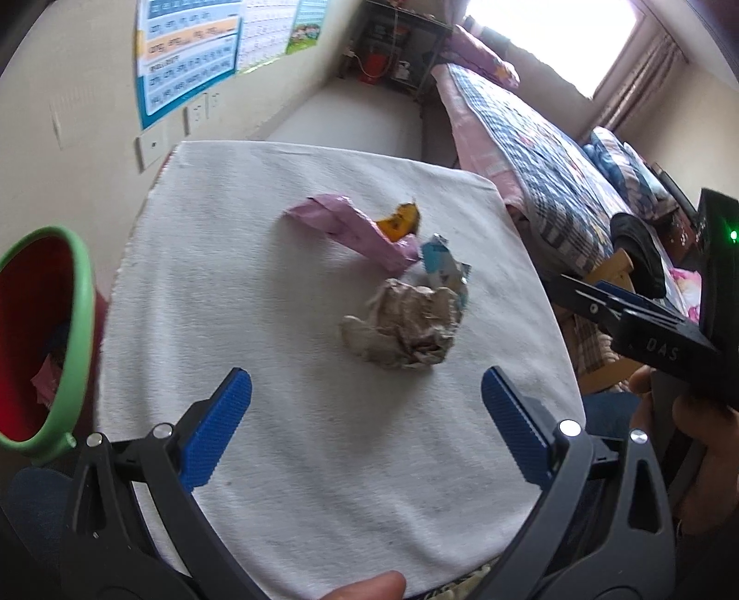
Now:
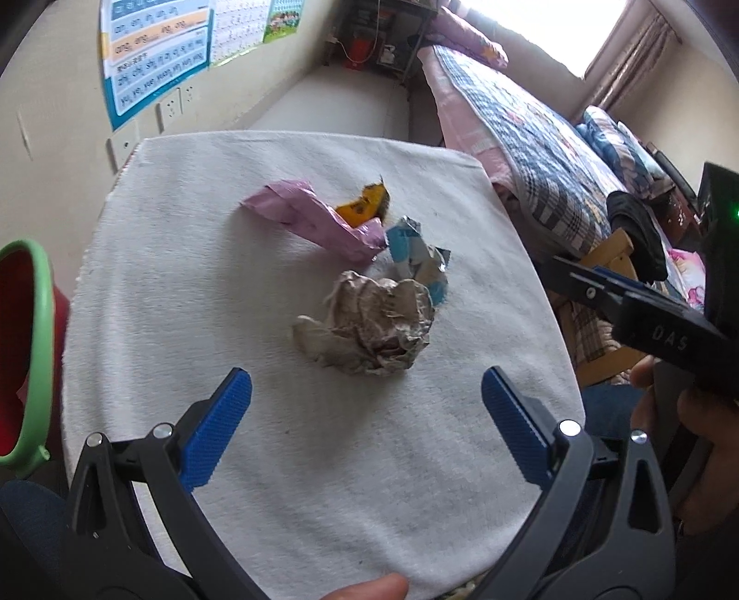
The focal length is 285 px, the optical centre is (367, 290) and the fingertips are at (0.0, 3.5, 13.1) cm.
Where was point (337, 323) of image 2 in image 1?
[380, 323]
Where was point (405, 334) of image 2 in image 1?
[440, 333]
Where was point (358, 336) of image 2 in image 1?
[398, 334]
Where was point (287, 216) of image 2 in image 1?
[334, 227]
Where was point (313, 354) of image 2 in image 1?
[357, 349]
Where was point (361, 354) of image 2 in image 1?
[399, 351]
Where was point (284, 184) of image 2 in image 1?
[329, 197]
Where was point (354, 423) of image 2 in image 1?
[389, 412]
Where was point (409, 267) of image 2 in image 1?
[439, 278]
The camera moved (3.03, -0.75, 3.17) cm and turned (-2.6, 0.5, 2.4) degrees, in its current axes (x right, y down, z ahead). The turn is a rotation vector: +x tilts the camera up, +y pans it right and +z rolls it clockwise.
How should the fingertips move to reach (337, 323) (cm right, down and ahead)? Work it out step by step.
Match in image 1: (380, 323)
Lens distortion: small
With the camera's turn undone = (380, 323) rotated by (2.6, -0.5, -2.4) degrees = (379, 309)
Parallax in x = 379 - 337 = 42 px
Pixels from centre = 379 - 367 = 12 px
Depth = (focal length * move right - pixels from centre * move ahead) / parallax = (285 * 3.03 - 12 * 3.17) / 42 = (863.55 - 38.04) / 42 = 825.51 / 42 = 19.7 cm
Right of the camera = (x - centre x) * depth / focal length = (337 - 367) * 19.7 / 285 = -2.1 cm
Down from the camera = (y - centre y) * depth / focal length = (323 - 290) * 19.7 / 285 = 2.3 cm
From the fingertips = (right, down, depth) - fingertips = (-2.1, 2.3, 19.7) - (0.0, 3.5, 13.1) = (-2.1, -1.2, 6.6) cm
Between the fingers? no
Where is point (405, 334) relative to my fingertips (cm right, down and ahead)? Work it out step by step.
Match in image 1: (440, 333)
Lens distortion: too large to triangulate
Estimated depth: about 17.9 cm
Right of the camera = (x - centre x) * depth / focal length = (405 - 367) * 17.9 / 285 = 2.4 cm
Down from the camera = (y - centre y) * depth / focal length = (334 - 290) * 17.9 / 285 = 2.8 cm
From the fingertips = (right, down, depth) - fingertips = (2.4, 2.8, 17.9) - (0.0, 3.5, 13.1) = (2.4, -0.7, 4.8) cm
Between the fingers? no
